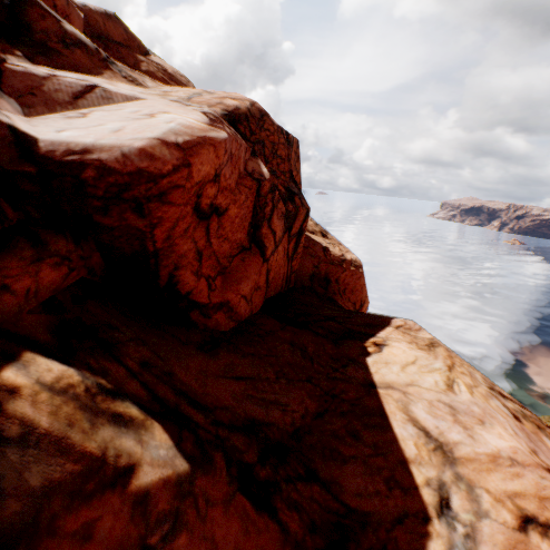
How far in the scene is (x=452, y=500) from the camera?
291 inches

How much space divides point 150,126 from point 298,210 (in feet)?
25.3

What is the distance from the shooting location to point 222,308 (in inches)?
407

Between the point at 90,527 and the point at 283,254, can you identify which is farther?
the point at 283,254

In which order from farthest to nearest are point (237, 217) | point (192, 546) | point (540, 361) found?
1. point (540, 361)
2. point (237, 217)
3. point (192, 546)

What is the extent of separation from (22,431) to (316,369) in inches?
279

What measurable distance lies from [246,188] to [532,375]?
49.0 meters

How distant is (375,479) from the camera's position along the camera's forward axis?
7597 mm

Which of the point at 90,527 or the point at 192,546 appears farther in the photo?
the point at 192,546

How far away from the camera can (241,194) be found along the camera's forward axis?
10911 millimetres

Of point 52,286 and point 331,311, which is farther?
point 331,311

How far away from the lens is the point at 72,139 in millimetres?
7433

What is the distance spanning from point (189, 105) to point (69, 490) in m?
12.1

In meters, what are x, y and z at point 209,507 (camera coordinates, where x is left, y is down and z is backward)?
(1.07, 3.65, -5.93)

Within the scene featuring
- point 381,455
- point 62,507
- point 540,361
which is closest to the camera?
point 62,507

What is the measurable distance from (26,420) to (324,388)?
6.67 metres

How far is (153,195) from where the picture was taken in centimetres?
759

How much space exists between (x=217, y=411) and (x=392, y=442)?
386 centimetres

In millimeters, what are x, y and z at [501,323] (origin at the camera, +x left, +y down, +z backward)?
(-36455, 7435, -62555)

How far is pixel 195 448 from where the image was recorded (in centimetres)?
618

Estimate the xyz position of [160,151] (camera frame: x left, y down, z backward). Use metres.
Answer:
(2.54, -2.75, -7.50)

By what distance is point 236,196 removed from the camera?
1073 cm

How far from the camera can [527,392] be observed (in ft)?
139
